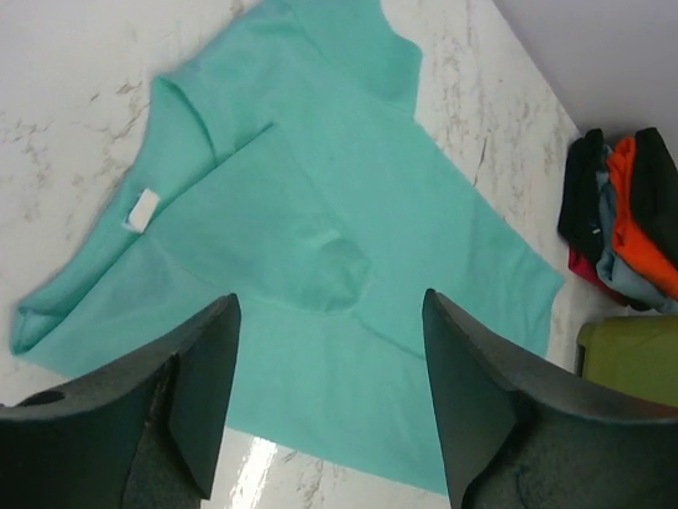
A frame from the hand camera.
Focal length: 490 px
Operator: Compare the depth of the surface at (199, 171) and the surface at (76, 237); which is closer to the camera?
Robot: The surface at (76, 237)
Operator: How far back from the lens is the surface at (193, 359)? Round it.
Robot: 10cm
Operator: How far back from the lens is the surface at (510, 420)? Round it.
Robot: 7cm
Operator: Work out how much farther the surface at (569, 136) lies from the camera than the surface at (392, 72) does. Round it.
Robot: 28cm
